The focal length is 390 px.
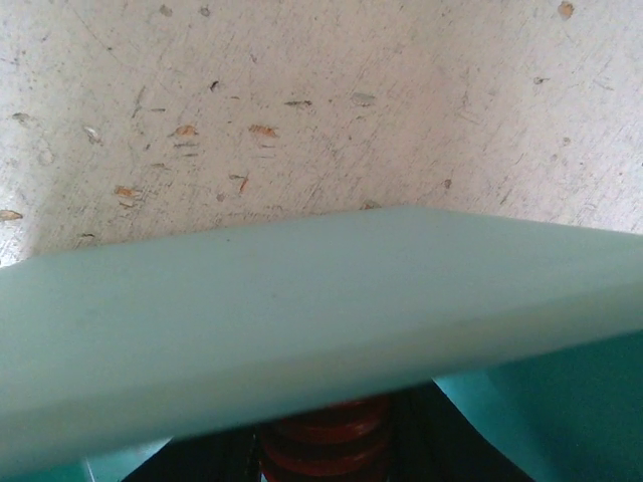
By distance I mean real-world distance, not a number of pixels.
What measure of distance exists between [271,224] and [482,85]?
0.203ft

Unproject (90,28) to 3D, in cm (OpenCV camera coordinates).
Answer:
(-4.6, -4.2, 7.5)

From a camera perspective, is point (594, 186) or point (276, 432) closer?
point (276, 432)

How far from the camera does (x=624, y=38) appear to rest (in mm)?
101

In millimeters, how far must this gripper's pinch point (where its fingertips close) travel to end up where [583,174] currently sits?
91

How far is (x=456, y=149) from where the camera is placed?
0.099 m

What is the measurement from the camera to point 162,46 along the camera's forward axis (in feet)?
0.257

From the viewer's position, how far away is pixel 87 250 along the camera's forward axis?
0.270 feet

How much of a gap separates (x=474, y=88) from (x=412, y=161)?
0.076 ft

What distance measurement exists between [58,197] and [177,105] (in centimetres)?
3.1

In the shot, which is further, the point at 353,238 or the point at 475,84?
the point at 475,84

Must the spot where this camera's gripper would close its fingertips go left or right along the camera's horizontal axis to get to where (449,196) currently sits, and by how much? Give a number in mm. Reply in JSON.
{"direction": "right", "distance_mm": 31}

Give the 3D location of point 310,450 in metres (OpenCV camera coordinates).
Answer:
(-0.003, 0.039, 0.074)

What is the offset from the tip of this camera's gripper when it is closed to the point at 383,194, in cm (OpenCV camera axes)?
(1.3, -4.6, 0.2)

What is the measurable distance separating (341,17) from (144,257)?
0.065 meters

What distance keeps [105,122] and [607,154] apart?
0.128m

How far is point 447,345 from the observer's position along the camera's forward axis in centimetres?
3.7

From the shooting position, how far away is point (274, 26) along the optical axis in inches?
3.22

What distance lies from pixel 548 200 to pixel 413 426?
77 millimetres

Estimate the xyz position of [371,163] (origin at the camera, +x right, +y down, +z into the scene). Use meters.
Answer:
(0.010, -0.020, 0.094)

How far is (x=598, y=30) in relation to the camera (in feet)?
0.325

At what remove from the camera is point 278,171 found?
0.295ft

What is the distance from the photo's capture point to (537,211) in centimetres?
10.9

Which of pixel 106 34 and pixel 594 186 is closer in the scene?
pixel 106 34
